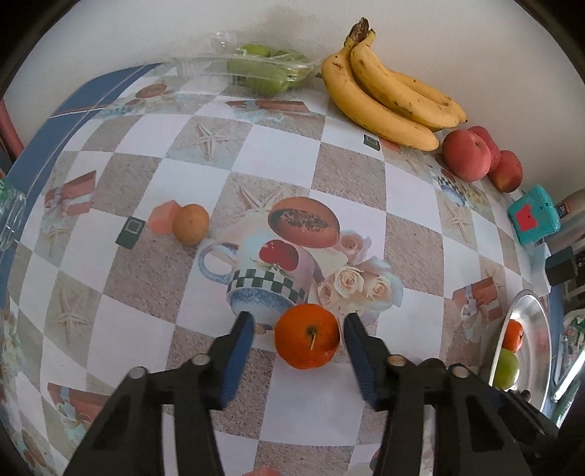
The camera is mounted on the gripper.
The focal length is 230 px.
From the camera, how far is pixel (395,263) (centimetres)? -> 16.6
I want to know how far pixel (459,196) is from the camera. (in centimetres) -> 21.8
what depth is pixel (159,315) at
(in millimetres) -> 124
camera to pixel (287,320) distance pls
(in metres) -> 0.116
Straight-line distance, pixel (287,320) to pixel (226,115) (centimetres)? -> 20.7
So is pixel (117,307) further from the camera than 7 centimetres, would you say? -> Yes.
